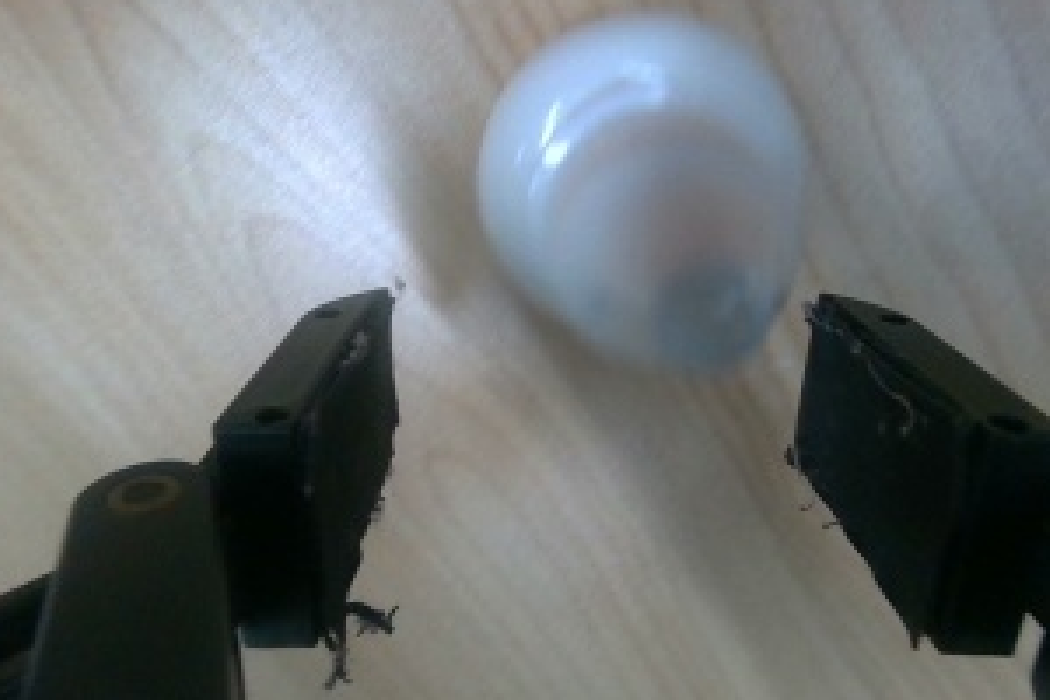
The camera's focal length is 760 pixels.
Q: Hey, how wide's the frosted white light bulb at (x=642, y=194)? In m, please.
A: ~0.052 metres
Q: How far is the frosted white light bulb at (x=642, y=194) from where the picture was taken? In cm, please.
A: ~12.1 centimetres
